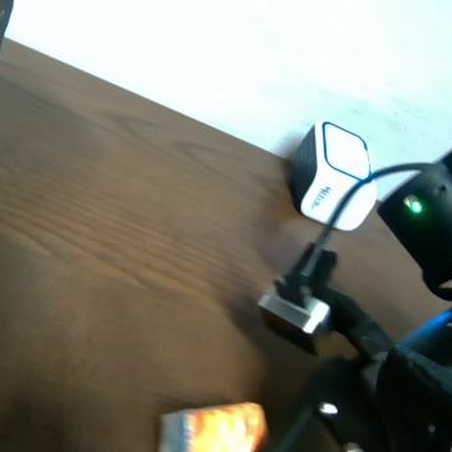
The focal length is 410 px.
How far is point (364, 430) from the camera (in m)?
0.20
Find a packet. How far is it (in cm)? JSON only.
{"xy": [211, 427], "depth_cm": 21.5}
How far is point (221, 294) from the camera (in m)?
0.34
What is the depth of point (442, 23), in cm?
49.5
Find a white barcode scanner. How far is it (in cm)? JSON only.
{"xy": [337, 177], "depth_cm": 47.1}
